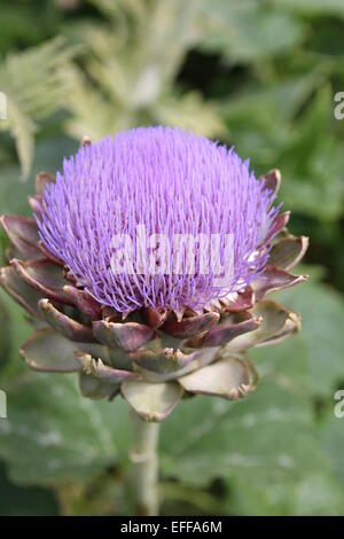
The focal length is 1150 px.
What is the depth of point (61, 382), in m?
0.617
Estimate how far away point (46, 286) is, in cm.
49.0
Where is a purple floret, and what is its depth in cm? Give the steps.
Position in the image: (159, 204)
Edges: (38, 220), (274, 213)
Apparent size = √((274 - 38)² + (220 - 213)²) = 236 px
Real size ≈ 9.8 cm
Depth = focal length · real size / apparent size = 1150 · 9.8 / 236 = 47.8 cm
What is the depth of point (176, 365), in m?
0.473
